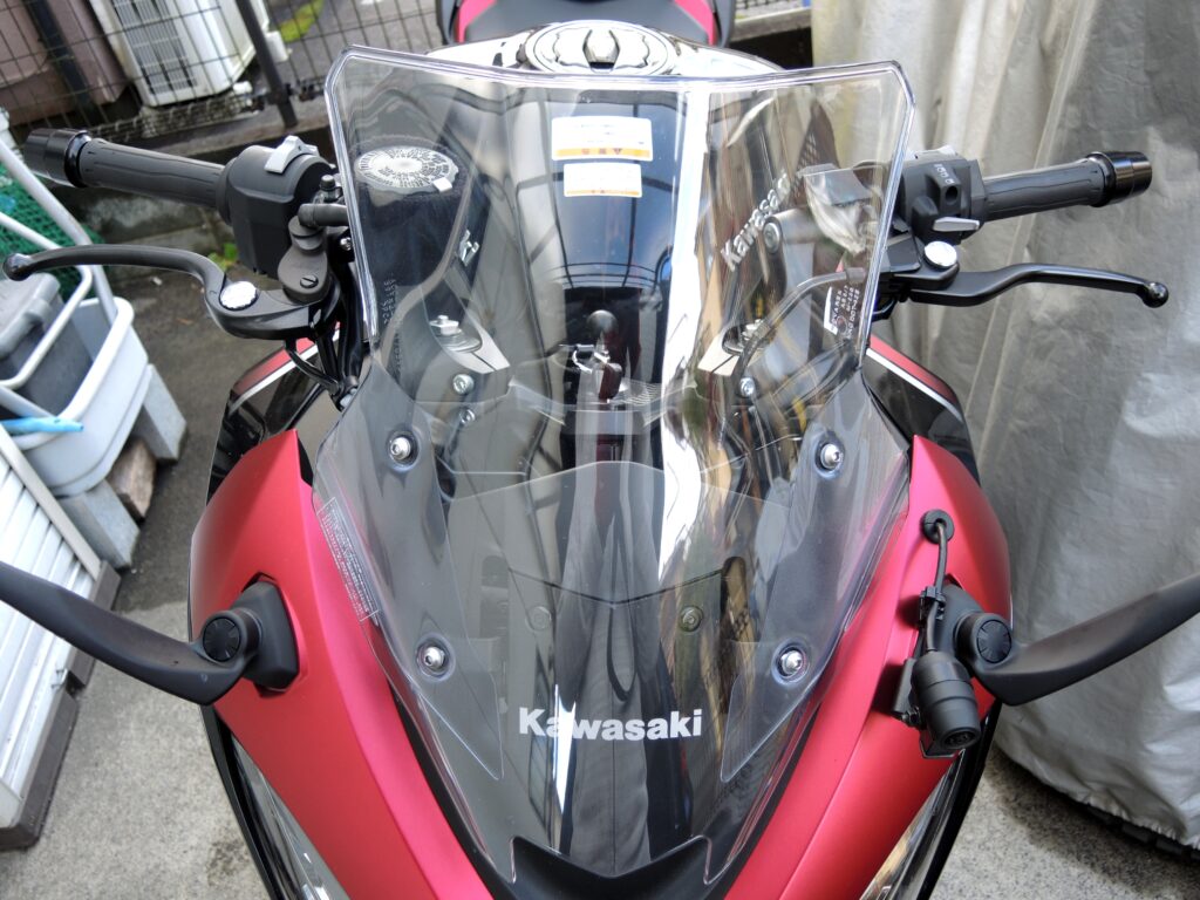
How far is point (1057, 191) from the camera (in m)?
0.691
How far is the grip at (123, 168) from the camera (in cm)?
70.9
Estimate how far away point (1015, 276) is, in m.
0.655
